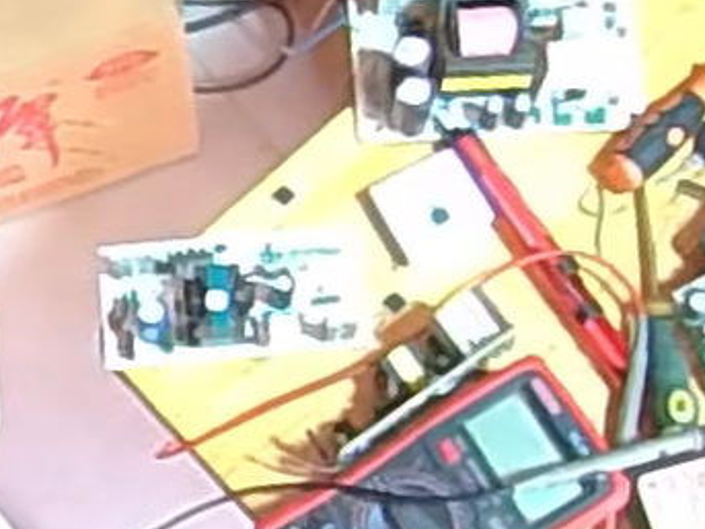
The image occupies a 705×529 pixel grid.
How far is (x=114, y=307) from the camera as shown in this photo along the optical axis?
0.79 m

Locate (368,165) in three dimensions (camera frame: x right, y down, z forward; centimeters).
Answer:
(0.9, -5.5, 82.3)

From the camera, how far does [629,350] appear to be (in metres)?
0.80

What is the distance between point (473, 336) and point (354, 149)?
0.14m

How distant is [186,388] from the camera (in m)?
0.78

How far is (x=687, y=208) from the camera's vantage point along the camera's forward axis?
832mm

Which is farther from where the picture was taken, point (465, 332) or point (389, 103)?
point (389, 103)

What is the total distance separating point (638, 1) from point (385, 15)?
153 mm

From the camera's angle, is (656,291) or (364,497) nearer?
(364,497)

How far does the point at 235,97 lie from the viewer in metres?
1.43

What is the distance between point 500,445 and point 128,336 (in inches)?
8.30

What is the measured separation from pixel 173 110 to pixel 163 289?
52.4cm

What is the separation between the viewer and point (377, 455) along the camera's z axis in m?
0.73

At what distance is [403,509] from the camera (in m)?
0.72

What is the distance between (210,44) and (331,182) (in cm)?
67.4

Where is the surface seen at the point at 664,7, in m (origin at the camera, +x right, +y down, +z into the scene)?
(0.184, -0.151, 0.886)

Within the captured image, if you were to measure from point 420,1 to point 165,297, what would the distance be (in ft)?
0.74

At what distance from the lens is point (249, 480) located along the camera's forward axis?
770 mm

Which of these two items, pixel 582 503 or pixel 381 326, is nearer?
pixel 582 503

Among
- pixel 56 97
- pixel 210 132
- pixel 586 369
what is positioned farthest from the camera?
pixel 210 132

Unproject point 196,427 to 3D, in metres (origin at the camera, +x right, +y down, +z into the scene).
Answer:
(-0.085, 0.088, 0.775)

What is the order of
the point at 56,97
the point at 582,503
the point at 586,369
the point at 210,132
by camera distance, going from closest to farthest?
the point at 582,503
the point at 586,369
the point at 56,97
the point at 210,132

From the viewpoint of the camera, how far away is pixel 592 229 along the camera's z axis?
32.71 inches
